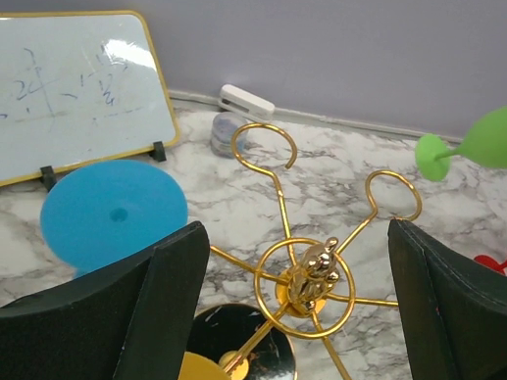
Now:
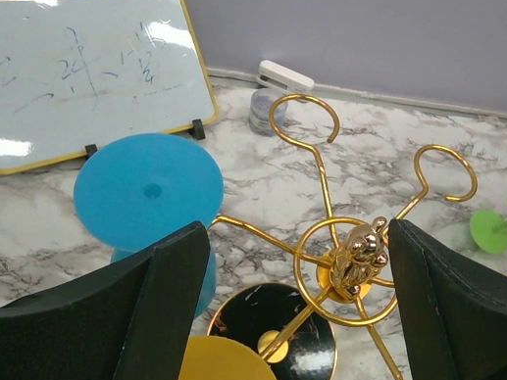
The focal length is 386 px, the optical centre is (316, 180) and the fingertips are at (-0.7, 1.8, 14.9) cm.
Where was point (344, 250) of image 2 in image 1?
[300, 268]
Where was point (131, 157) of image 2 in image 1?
[97, 182]
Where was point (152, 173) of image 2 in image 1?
[118, 198]
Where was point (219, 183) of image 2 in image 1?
[183, 206]
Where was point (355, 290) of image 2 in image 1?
[311, 305]
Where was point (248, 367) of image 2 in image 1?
out of view
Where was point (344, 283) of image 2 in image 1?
[301, 299]
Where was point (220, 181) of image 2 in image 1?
[184, 204]
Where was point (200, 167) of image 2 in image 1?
[164, 191]
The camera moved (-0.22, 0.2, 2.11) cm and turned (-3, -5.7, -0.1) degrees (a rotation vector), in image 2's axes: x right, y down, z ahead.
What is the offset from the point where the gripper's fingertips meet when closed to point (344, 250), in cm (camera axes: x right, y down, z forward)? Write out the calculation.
In image 1: (300, 268)
Lens distortion: small
Corrected for the turn = (300, 268) rotated by (3, 5.7, 0.1) degrees = (338, 247)
Shift in x = 338 − 344 = -6 px, too small to triangulate
Depth ≈ 20.4 cm
Right of the camera = (x − centre x) × depth ÷ focal length = (344 − 316) × 20.4 ÷ 386 = 1.5 cm
Down from the camera = (y − centre y) × depth ÷ focal length = (250 − 180) × 20.4 ÷ 386 = 3.7 cm
From the fingertips = (right, down, depth) − fingertips = (1.5, 3.7, 20.4) − (-0.7, 1.8, 14.9) = (2.2, 1.9, 5.5) cm
Would closing now pinch that exact spot? no
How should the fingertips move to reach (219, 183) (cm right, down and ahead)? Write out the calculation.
In image 1: (183, 206)
Lens distortion: small
Corrected for the turn = (183, 206) rotated by (3, 5.7, 0.1) degrees = (225, 185)
Shift in x = 225 − 219 = 6 px, too small to triangulate
Depth ≈ 21.7 cm
Right of the camera = (x − centre x) × depth ÷ focal length = (219 − 316) × 21.7 ÷ 386 = -5.5 cm
Down from the camera = (y − centre y) × depth ÷ focal length = (183 − 180) × 21.7 ÷ 386 = 0.2 cm
From the fingertips = (right, down, depth) − fingertips = (-5.5, 0.2, 21.7) − (-0.7, 1.8, 14.9) = (-4.8, -1.6, 6.8) cm
Would closing now pinch that exact spot? no
